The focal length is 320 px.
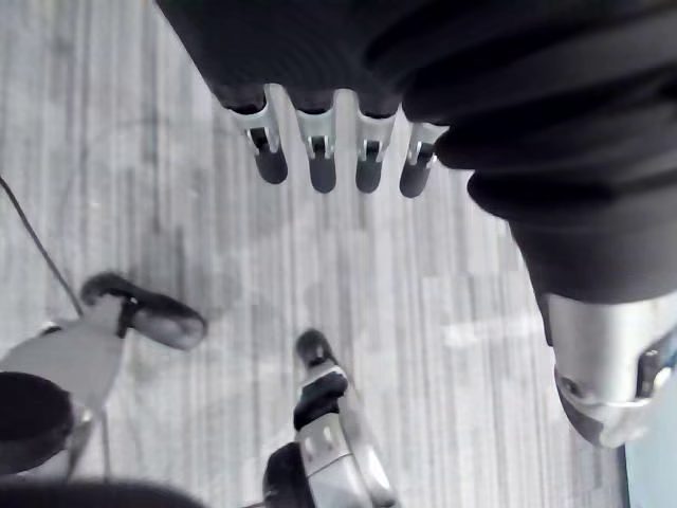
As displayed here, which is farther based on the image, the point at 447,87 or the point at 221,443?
the point at 221,443

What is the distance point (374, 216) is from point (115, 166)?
517 mm

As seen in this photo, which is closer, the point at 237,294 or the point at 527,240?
the point at 527,240

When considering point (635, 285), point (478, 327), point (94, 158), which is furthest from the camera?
point (478, 327)

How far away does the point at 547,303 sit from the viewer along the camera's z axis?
0.124m

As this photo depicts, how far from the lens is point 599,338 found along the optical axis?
116 mm

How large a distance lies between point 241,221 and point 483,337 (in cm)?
61.8

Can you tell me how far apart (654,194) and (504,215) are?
0.039 meters

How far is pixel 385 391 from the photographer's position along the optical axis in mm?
710

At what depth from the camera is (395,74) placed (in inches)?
2.81

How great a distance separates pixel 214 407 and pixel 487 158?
2.278 ft

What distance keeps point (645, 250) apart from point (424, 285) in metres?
0.672

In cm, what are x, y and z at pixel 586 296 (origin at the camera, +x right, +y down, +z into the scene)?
(7.9, 1.1, 10.6)

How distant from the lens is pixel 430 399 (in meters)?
0.738

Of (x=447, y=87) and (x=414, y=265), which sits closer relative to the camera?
(x=447, y=87)

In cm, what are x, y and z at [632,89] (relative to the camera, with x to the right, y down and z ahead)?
(4.7, -2.9, 5.2)

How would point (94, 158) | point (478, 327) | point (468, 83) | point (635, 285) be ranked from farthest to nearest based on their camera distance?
point (478, 327), point (94, 158), point (635, 285), point (468, 83)

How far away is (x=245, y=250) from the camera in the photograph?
2.153ft

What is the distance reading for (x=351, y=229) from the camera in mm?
706

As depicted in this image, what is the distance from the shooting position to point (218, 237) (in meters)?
0.645

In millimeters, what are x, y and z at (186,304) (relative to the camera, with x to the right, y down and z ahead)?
(-313, 78, 625)

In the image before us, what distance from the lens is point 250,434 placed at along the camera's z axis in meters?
0.646

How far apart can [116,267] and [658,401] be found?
727 millimetres
